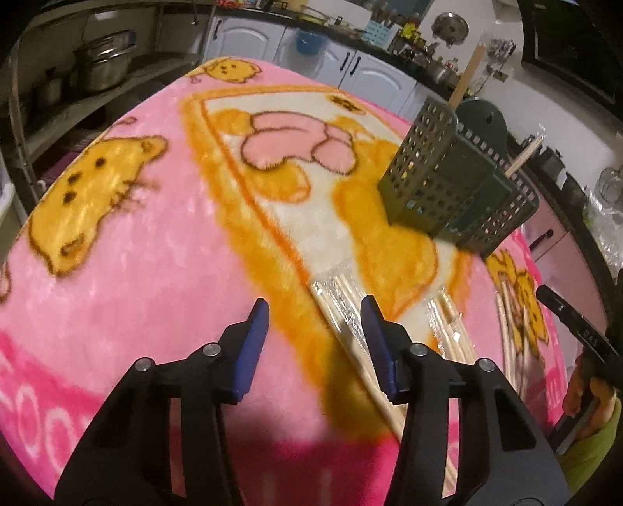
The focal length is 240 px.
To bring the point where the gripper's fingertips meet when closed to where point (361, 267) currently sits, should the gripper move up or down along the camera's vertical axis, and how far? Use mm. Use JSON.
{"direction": "up", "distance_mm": 20}

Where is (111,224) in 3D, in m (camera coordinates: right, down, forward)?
(-0.134, -0.016, 0.120)

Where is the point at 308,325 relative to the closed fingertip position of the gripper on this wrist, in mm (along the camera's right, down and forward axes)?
(-1, 10, 4)

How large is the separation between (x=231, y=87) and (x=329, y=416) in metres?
0.429

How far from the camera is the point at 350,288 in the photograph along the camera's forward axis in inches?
6.31

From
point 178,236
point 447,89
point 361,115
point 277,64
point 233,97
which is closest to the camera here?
point 178,236

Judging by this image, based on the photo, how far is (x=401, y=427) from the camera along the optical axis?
4.16 inches

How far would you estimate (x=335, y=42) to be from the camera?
94.3 cm

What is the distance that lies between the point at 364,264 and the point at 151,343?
0.496ft

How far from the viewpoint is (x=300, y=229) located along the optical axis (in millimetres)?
177

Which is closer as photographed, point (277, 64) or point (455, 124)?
point (455, 124)

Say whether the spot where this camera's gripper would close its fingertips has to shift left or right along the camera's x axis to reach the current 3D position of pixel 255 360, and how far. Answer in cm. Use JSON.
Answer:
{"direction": "left", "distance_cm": 2.3}

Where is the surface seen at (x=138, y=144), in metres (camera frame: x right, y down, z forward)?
(-0.164, -0.098, 0.169)

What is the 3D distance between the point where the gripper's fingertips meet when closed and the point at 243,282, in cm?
4.2

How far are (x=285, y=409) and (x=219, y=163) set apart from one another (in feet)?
0.626

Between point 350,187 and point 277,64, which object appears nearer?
point 350,187

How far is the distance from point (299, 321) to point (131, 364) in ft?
0.320

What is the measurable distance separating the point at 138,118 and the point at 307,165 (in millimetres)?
209

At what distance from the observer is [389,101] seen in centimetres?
120.3

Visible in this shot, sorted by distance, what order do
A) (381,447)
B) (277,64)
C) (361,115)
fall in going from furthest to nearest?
(277,64)
(361,115)
(381,447)

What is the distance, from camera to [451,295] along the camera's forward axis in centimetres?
19.7

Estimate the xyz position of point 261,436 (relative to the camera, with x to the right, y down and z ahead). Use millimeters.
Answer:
(-24, 91, 87)

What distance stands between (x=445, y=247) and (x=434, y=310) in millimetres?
93

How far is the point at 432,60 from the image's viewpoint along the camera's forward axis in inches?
40.33

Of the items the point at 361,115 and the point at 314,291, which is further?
the point at 361,115

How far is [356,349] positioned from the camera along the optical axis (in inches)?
5.26

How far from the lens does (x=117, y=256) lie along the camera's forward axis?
0.111 m
